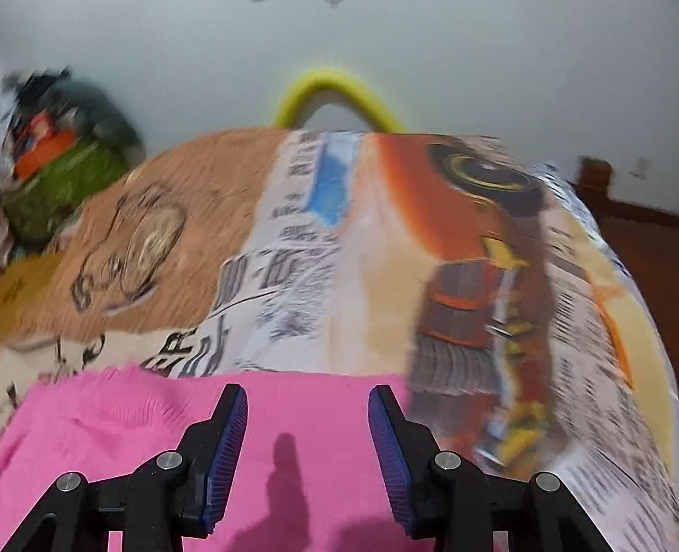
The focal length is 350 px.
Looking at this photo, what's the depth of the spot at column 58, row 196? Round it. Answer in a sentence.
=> From the lens, the spot at column 58, row 196 is about 104 cm away.
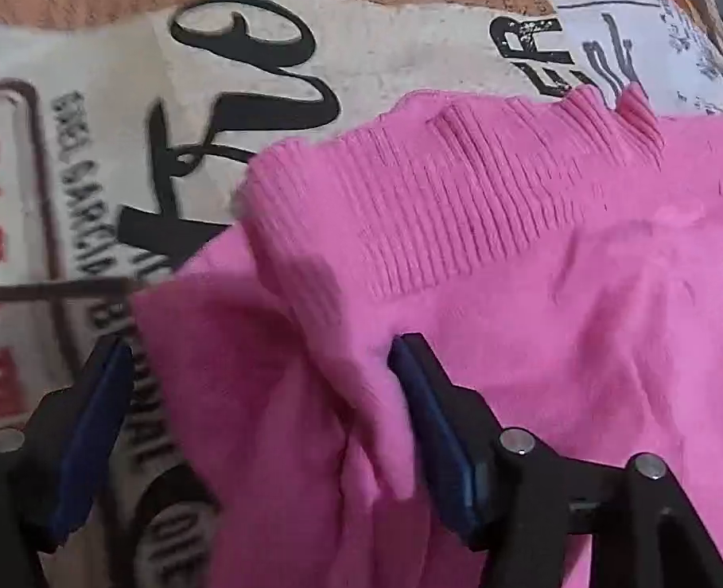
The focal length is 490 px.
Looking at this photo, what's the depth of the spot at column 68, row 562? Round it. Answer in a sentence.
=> From the lens, the spot at column 68, row 562 is about 9 cm away.
